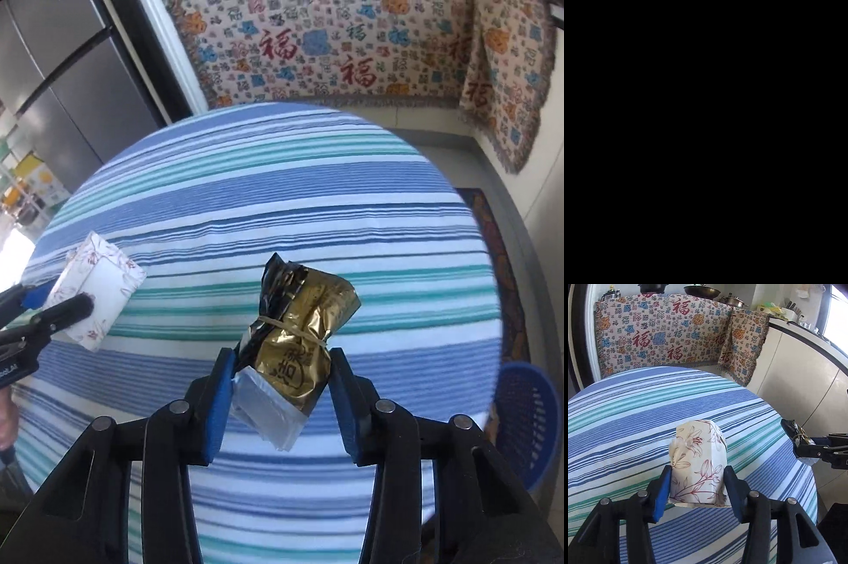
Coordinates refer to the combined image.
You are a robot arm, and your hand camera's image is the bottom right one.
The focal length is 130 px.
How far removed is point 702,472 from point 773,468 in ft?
0.593

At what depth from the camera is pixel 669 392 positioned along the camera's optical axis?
0.304 meters

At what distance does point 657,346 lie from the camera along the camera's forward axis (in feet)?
2.384

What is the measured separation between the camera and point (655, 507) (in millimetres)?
61

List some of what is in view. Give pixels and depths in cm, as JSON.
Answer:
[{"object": "patterned cloth", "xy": [667, 338], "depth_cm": 71.5}, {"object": "packet", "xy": [792, 428], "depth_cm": 19.8}, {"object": "round table", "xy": [613, 435], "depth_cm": 18.9}, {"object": "floral tissue pack", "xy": [698, 463], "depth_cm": 10.4}]

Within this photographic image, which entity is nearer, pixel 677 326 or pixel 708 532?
pixel 708 532

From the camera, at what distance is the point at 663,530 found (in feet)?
0.379

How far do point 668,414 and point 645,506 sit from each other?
0.680ft

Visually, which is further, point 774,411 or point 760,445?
point 774,411

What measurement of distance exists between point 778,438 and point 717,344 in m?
0.941

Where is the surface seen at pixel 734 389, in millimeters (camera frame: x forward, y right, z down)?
(382, 78, -104)

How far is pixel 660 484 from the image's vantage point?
3.21 inches

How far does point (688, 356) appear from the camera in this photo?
90.3cm

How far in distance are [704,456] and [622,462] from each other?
14.1 cm

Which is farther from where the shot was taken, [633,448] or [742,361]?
[742,361]

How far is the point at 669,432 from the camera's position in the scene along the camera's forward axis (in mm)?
222

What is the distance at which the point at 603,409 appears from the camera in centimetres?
22.1

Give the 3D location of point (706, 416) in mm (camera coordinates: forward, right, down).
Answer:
(270, -3, -16)
